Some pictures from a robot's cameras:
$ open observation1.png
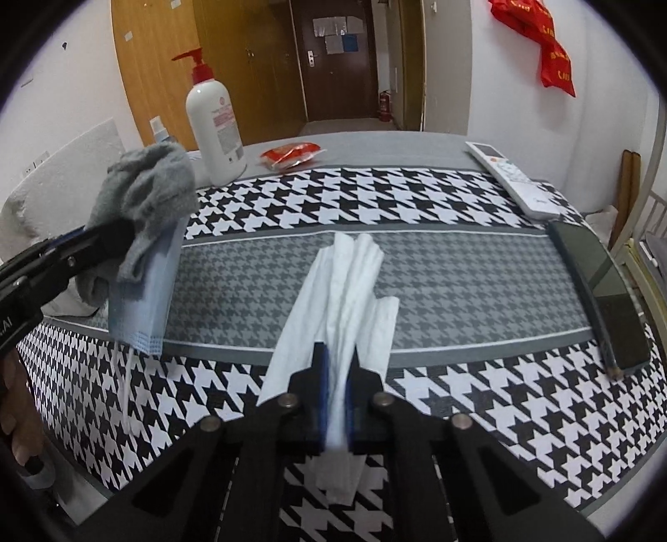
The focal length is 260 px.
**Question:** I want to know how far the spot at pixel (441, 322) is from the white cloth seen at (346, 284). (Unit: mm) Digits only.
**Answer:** 66

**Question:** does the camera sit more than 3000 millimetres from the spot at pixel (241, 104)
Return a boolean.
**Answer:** False

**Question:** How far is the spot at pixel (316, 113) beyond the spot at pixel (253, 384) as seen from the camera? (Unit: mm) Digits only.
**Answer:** 2957

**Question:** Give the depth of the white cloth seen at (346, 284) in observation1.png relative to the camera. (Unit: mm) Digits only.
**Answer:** 123

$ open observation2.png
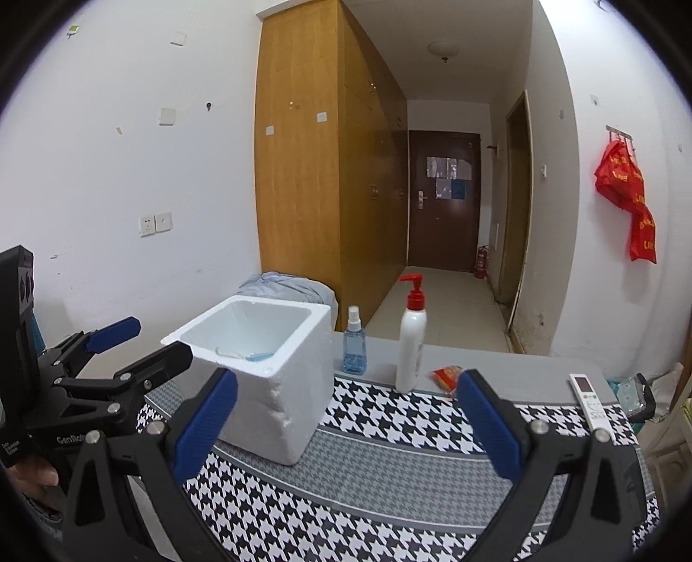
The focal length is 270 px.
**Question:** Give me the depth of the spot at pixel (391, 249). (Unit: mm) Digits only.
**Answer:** 2802

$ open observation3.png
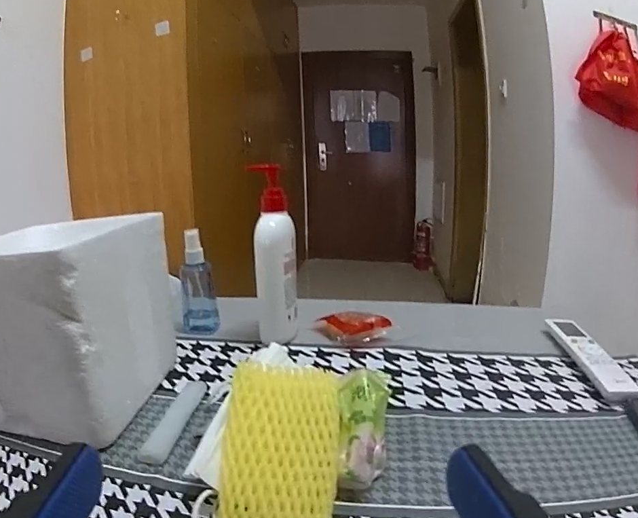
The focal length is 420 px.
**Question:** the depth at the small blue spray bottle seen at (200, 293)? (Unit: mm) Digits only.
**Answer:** 491

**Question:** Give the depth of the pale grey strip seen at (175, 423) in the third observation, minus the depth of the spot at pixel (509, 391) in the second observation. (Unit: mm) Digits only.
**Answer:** -96

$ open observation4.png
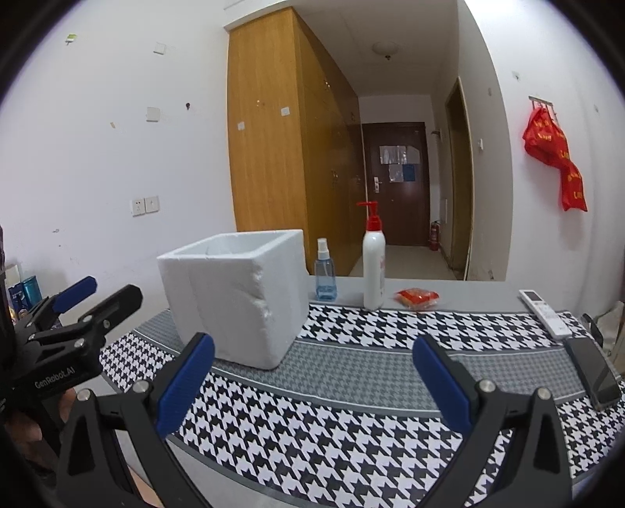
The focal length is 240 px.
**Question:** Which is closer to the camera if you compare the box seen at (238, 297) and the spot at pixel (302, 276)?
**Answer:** box seen at (238, 297)

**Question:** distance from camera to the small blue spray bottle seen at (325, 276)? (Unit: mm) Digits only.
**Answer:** 489

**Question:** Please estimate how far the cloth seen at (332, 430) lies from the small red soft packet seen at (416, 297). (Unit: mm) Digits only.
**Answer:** 302

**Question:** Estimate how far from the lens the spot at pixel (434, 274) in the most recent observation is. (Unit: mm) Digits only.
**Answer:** 2514

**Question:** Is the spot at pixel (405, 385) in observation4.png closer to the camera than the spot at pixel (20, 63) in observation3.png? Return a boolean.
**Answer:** True

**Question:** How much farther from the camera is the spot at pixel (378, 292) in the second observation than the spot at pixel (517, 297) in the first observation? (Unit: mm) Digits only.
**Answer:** 2321

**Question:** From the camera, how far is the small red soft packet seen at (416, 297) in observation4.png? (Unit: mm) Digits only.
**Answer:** 423

